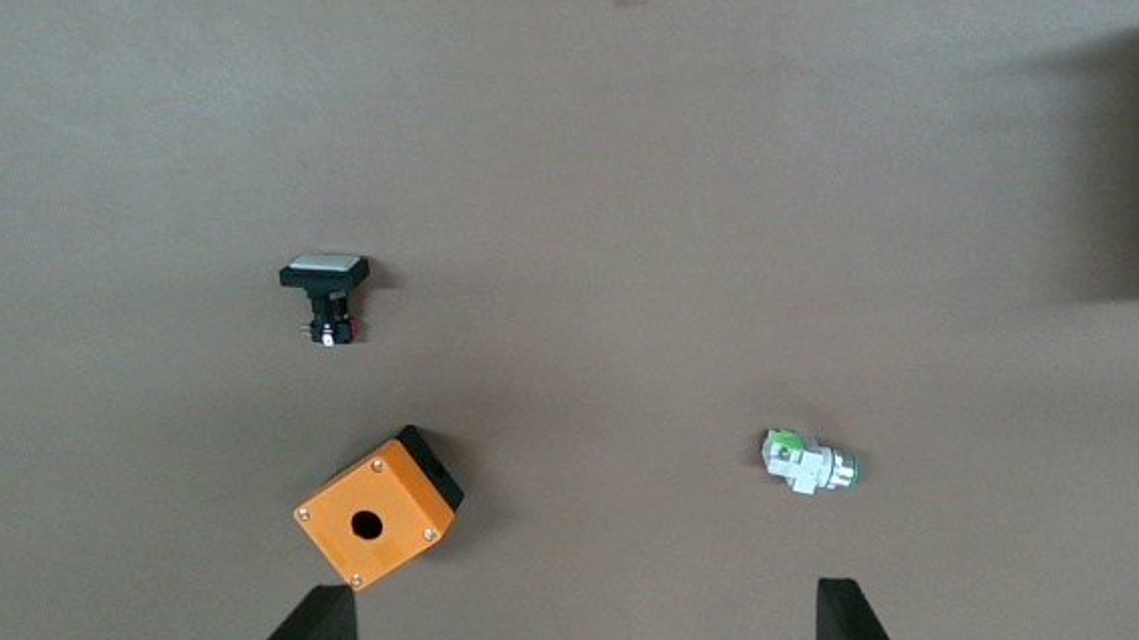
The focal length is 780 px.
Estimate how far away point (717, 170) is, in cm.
52.3
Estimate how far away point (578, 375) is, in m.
0.560
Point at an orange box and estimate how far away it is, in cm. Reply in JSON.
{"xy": [381, 512], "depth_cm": 51.8}
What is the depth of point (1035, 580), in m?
0.582
